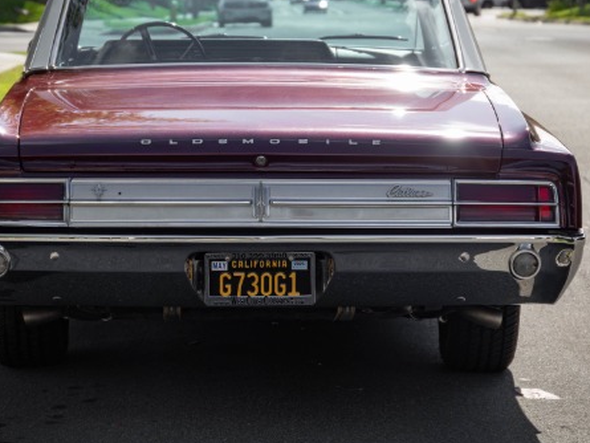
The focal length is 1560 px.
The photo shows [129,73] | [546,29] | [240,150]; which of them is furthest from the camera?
[546,29]

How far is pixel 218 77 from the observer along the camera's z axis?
6.01 meters

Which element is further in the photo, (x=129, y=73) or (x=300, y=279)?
(x=129, y=73)

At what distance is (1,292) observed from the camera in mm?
5166

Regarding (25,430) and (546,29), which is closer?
(25,430)

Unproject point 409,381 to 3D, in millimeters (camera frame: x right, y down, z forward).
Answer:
(441, 619, 6048)

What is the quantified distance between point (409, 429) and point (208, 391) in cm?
86

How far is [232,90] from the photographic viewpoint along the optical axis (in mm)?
5681

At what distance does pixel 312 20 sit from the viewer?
806cm

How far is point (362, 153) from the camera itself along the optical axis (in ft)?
16.6

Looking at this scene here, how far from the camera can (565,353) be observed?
21.8ft

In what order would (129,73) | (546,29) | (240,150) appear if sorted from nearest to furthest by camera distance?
(240,150) → (129,73) → (546,29)

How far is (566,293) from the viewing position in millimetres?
7946

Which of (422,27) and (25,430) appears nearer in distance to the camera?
(25,430)

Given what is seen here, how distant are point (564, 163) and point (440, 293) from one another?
0.60m

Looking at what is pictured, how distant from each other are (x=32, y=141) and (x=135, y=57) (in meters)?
1.57

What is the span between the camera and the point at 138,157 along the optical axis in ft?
16.6

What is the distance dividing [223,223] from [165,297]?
322mm

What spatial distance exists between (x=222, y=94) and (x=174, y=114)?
1.16 ft

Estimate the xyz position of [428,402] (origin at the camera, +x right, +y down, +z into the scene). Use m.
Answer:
(0.49, 0.66, 5.73)

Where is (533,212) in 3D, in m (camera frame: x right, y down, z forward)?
(0.79, -0.03, 5.19)

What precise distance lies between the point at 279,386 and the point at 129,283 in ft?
3.44

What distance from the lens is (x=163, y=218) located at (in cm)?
508
